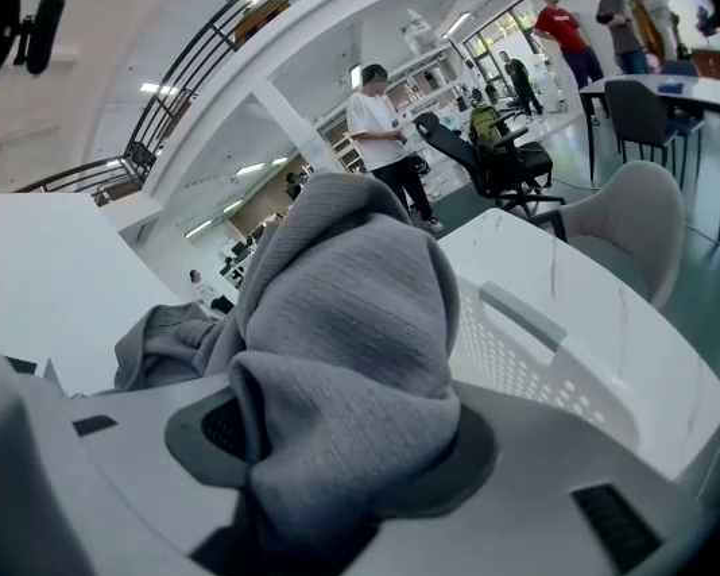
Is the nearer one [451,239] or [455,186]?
[451,239]

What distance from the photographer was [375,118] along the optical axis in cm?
135.8

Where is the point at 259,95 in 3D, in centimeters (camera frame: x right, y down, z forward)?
(-105.7, -213.5, 149.5)

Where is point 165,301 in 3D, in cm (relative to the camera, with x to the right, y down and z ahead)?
(-111.8, 11.1, 87.3)

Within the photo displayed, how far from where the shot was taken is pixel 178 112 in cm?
155.0

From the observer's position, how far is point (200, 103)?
1349 millimetres

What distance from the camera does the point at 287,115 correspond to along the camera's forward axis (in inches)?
66.54

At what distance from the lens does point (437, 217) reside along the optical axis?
2243mm

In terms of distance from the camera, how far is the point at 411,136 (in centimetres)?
197.8

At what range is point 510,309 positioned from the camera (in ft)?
0.503

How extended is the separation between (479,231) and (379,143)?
4.647 feet

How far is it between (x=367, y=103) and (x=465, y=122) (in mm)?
1223

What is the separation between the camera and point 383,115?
1.410 meters

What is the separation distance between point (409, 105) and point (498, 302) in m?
2.553

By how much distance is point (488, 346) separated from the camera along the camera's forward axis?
237 mm

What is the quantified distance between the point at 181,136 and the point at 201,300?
293.8 cm

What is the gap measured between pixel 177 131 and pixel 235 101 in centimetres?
91.0

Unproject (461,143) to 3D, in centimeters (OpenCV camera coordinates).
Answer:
(83.9, -110.0, 131.2)

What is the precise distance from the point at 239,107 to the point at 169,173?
4.791 ft
